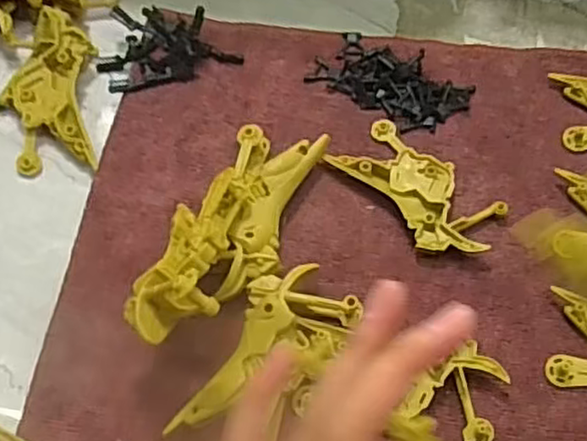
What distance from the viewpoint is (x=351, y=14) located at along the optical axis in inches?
17.52

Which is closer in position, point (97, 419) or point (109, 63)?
point (97, 419)

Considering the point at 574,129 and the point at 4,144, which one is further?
the point at 4,144

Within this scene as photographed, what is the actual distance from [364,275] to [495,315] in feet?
0.234

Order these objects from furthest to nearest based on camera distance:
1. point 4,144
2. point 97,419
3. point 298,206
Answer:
point 4,144
point 298,206
point 97,419

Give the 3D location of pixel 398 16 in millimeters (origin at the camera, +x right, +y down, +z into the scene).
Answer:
(69, -128, 444)

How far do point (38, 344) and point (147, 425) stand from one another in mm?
74

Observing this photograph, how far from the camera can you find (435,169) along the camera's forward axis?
0.371 meters

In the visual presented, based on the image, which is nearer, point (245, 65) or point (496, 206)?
point (496, 206)

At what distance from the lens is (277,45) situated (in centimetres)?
42.8

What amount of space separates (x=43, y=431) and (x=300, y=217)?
0.167m

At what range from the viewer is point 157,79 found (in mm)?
423

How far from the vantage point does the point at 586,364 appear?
1.032 feet

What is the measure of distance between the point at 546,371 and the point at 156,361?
19.5 cm

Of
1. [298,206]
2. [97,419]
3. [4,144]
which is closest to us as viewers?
[97,419]

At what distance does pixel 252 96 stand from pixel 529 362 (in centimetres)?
22.1

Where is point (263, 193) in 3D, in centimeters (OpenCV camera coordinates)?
(-1.5, -1.3, 36.4)

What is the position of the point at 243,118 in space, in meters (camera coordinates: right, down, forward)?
(-0.027, -0.057, 0.409)

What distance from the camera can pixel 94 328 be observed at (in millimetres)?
354

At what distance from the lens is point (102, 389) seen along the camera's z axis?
0.339 metres

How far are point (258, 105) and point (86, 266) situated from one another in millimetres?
134

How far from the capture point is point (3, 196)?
1.330 feet

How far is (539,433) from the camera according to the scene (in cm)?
30.7
